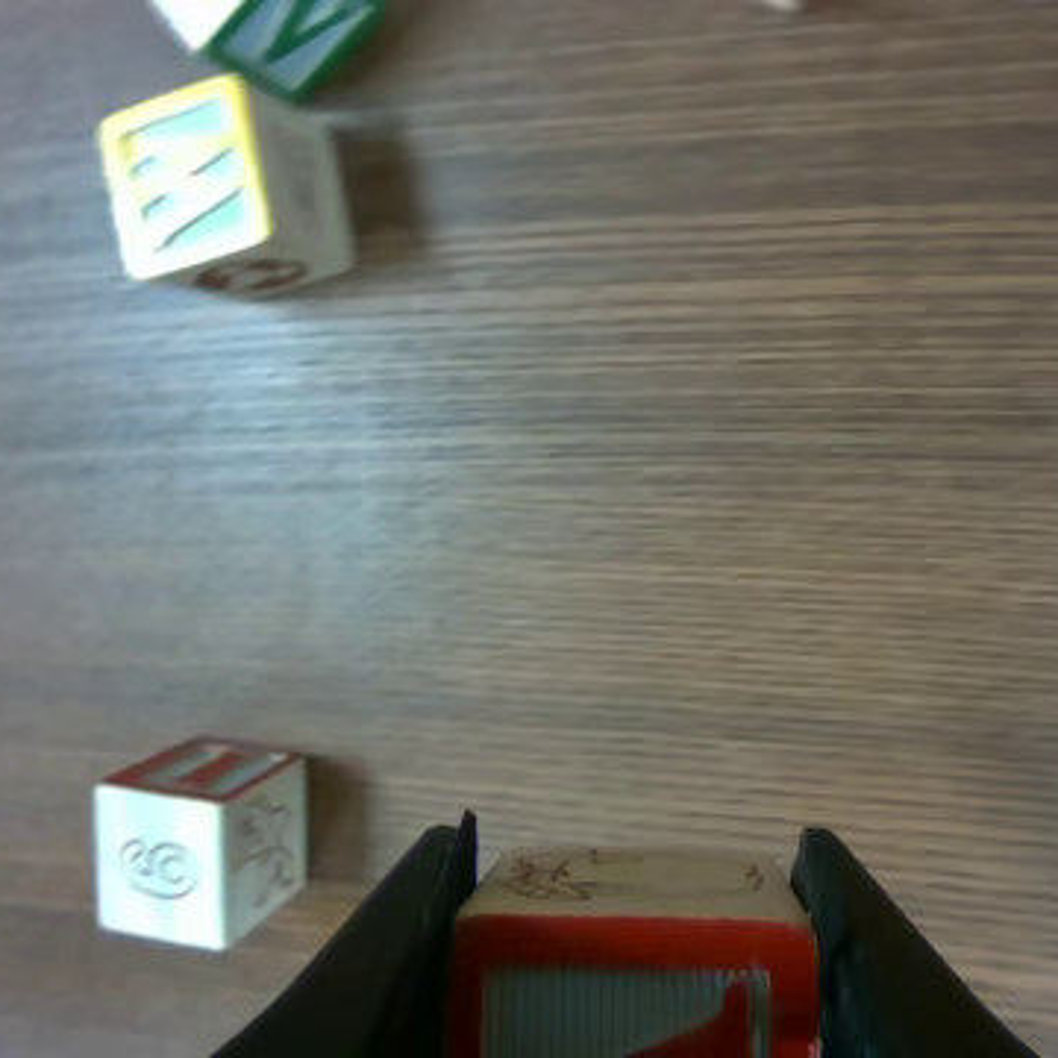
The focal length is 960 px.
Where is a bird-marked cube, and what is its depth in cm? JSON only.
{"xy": [216, 160], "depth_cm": 16.7}
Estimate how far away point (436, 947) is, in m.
0.074
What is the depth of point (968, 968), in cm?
18.2
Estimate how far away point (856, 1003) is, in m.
0.068
